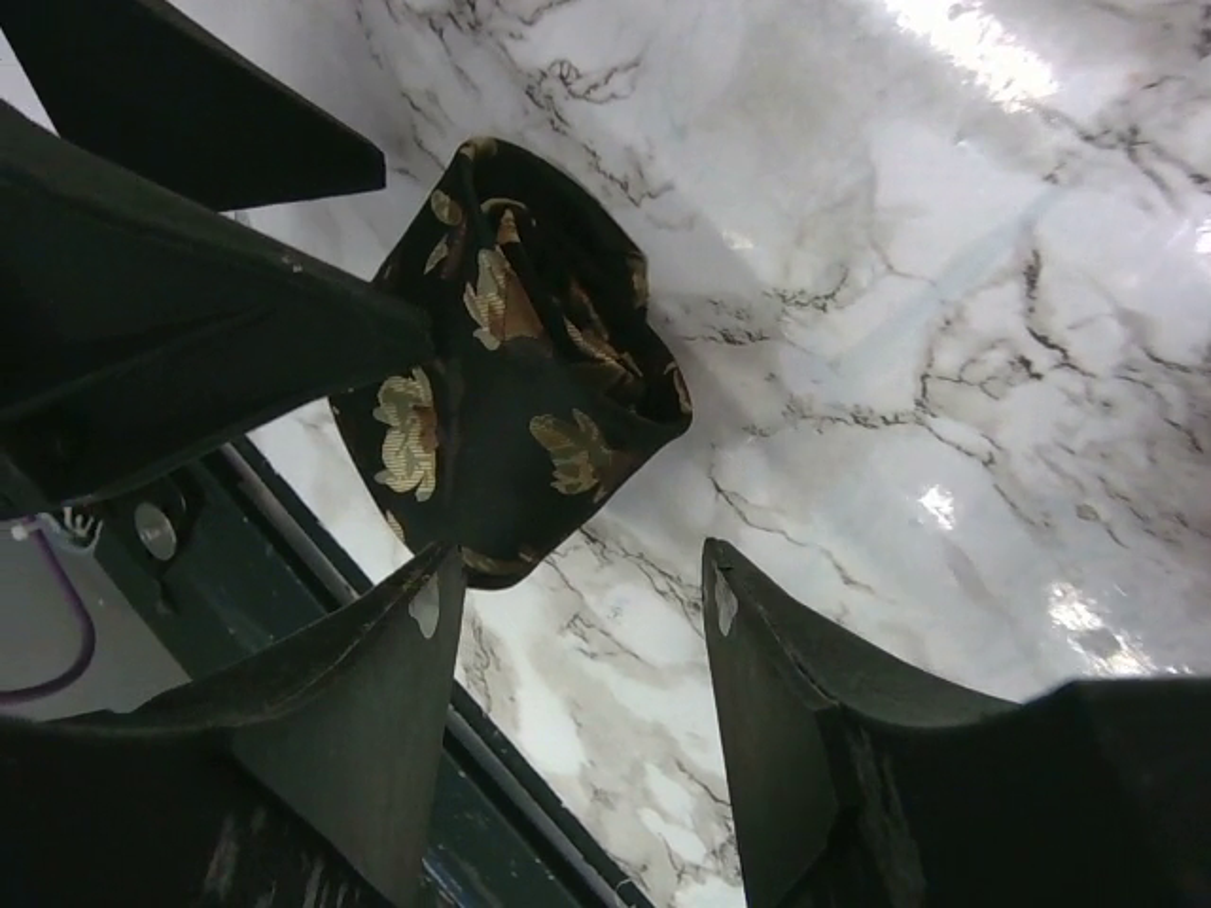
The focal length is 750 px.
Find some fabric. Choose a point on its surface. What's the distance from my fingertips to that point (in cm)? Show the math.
Where the fingertips would meet: at (580, 556), depth ≈ 14.9 cm
Fabric: at (489, 449), depth ≈ 16.6 cm
Forward = object depth - fingertip depth = 16.6 - 14.9 = 1.7 cm
Right of the fingertips ≈ -2.1 cm
Down from the fingertips ≈ -2.2 cm
Straight-line distance = √(forward² + right² + down²) = √(1.7² + (-2.1)² + (-2.2)²) = 3.5 cm
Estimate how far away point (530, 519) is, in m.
0.172
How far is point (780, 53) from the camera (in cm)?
17.5
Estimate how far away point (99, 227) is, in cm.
11.7
